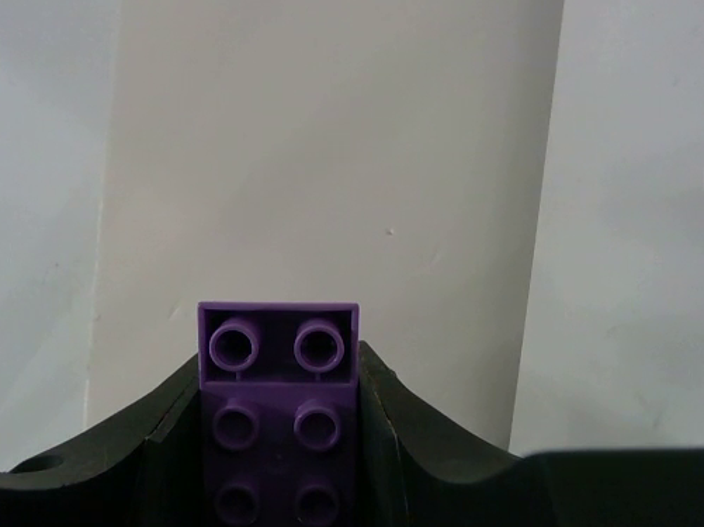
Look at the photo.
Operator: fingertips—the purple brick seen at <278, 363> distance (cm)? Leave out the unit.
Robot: 3.5
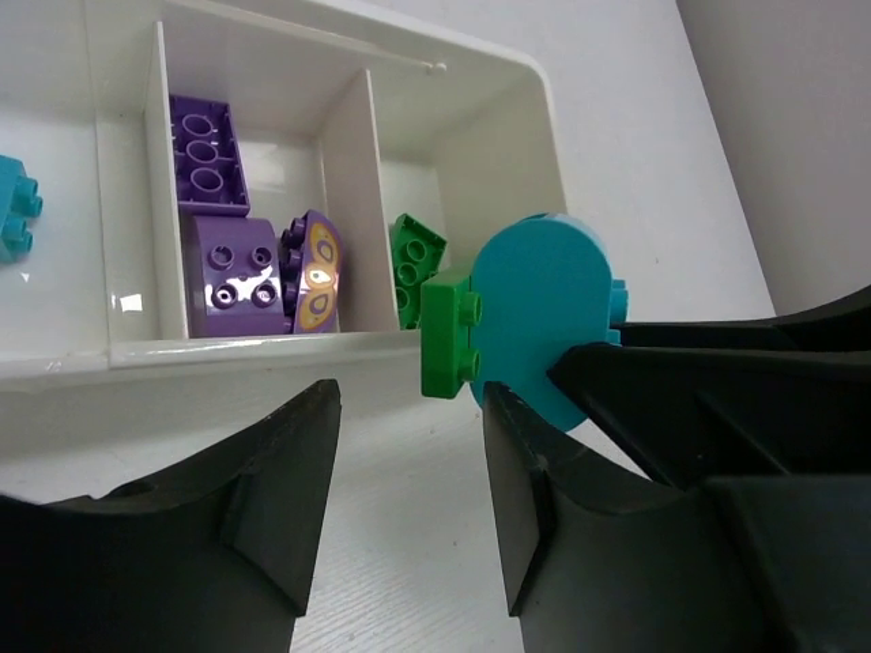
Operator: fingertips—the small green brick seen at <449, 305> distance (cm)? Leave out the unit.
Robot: 2.7
